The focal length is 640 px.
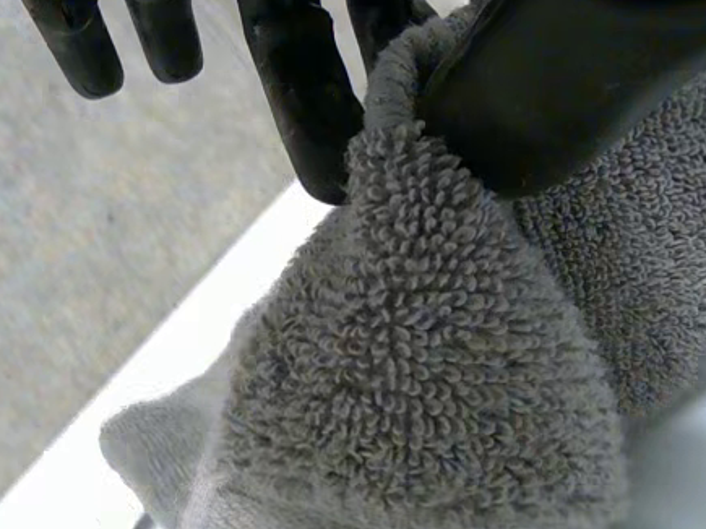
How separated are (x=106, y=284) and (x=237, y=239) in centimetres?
12.8

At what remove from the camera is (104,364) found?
22.87 inches

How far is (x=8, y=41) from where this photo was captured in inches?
21.09

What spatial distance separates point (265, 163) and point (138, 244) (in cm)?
14.7

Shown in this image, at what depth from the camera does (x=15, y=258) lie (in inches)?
21.50

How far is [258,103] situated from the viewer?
63.4cm

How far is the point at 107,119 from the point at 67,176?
6.2 cm

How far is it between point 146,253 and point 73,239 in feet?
0.209

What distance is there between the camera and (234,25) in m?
0.620

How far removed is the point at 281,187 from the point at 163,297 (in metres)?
0.159

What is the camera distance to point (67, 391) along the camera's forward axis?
0.569 metres

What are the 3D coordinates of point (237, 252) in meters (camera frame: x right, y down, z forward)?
(-0.108, -0.012, 0.603)

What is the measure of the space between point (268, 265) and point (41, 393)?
237 millimetres

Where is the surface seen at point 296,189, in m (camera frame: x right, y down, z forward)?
(-0.056, -0.075, 0.629)

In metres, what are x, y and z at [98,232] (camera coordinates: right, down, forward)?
(-0.229, -0.029, 0.574)

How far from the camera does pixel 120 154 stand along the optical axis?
58.0 cm

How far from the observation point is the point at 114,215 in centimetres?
57.9

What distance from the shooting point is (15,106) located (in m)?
0.540
